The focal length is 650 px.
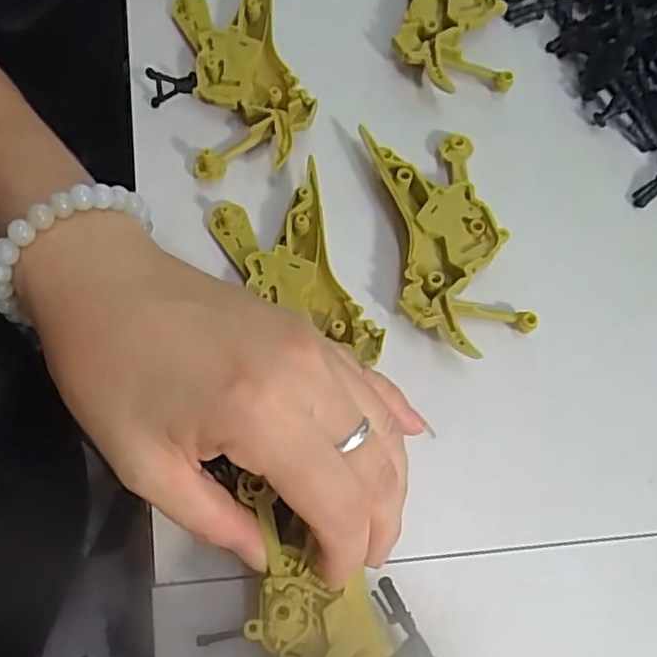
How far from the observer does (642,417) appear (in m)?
0.267

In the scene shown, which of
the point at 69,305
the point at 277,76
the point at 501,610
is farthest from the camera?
the point at 277,76

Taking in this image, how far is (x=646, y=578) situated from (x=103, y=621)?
0.945 feet

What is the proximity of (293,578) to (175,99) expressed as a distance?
209mm

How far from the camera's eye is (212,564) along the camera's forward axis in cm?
23.0

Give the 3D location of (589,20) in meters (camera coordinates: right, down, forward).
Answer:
(0.114, -0.134, 0.319)

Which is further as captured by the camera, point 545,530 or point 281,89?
point 281,89

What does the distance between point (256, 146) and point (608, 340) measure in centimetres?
16.9

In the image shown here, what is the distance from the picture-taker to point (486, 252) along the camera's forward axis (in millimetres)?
271

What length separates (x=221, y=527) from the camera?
0.626 feet

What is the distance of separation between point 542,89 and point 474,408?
15.5cm

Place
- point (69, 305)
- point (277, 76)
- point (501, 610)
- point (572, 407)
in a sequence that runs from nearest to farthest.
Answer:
1. point (69, 305)
2. point (501, 610)
3. point (572, 407)
4. point (277, 76)

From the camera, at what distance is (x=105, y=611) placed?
1.185 feet

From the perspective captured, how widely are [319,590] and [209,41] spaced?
0.780 feet

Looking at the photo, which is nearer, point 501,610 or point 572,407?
point 501,610

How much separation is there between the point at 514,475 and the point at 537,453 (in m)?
0.014

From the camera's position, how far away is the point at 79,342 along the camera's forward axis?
17.0 cm

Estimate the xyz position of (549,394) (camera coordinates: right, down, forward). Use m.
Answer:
(0.087, 0.029, 0.266)

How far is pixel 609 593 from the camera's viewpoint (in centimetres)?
23.9

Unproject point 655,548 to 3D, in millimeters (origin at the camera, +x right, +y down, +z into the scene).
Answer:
(121, 84, 247)

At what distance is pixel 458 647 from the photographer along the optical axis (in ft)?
0.751

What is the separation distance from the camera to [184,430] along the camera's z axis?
0.169 meters

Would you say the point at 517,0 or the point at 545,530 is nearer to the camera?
the point at 545,530
